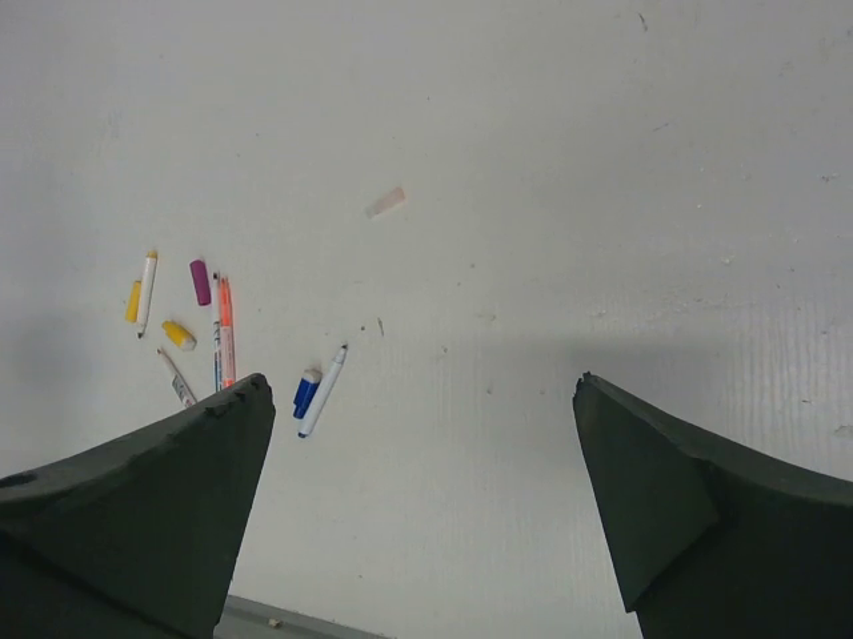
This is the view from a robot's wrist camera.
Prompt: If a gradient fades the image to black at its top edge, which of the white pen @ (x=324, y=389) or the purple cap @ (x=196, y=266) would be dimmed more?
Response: the purple cap

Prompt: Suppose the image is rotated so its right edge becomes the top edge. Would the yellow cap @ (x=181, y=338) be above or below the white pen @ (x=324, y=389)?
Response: below

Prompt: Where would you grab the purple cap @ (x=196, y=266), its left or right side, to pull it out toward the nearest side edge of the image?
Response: left

